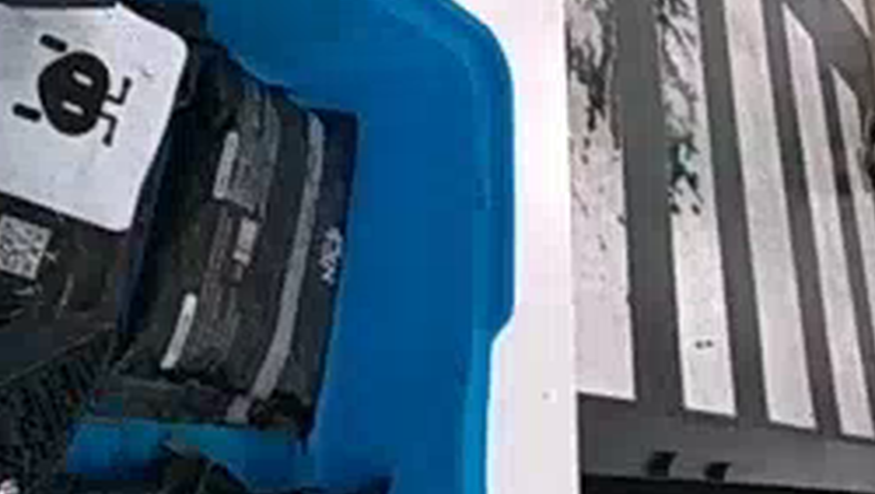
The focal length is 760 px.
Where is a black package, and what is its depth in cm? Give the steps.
Position in the image: (222, 359)
Edge pixels: (206, 419), (284, 96)
Size in pixels = √((284 − 206)² + (419 − 96)²) = 332 px
Actual size ≈ 12.0 cm
Distance from the camera = focal length × actual size ÷ size in pixels = 760 × 12.0 ÷ 332 = 27.5 cm
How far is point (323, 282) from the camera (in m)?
0.296
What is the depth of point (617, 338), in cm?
204.4
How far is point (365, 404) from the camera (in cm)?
28.4
